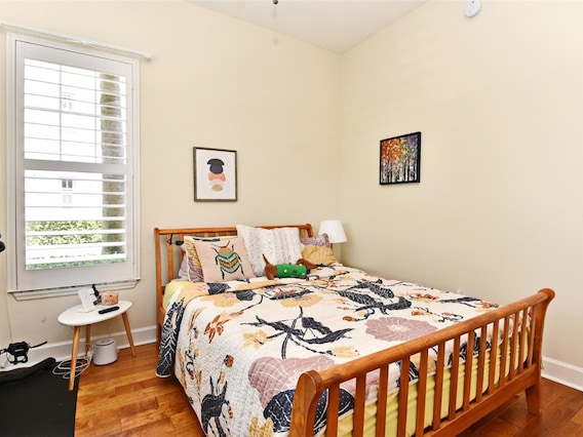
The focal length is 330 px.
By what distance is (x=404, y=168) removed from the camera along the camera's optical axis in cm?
318

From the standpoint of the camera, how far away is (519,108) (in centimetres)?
238

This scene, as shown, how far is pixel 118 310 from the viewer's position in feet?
7.90

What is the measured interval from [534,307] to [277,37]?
10.8ft

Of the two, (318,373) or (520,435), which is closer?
(318,373)

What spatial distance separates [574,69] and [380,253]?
2.09m

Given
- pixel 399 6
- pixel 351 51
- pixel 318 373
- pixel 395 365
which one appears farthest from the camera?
pixel 351 51

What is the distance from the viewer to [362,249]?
3.69 m

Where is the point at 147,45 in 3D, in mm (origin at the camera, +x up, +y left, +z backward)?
(1465, 1220, -2838)

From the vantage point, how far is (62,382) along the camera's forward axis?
7.30ft

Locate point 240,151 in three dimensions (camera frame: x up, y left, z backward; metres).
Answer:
(0.67, 0.50, -3.31)

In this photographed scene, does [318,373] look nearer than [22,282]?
Yes

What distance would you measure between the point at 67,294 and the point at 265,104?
245cm

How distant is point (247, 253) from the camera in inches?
112

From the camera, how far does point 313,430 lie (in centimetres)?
99

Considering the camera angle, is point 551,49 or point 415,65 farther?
point 415,65

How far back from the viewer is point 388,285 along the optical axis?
2470mm

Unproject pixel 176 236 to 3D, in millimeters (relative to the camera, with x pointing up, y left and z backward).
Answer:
(-161, 1031, -2995)

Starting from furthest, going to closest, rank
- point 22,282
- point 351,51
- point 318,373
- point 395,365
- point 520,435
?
point 351,51 → point 22,282 → point 520,435 → point 395,365 → point 318,373

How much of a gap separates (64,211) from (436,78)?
3.22 metres

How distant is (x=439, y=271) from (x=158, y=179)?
8.50 feet

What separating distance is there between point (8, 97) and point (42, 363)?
188 cm

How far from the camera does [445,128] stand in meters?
2.84
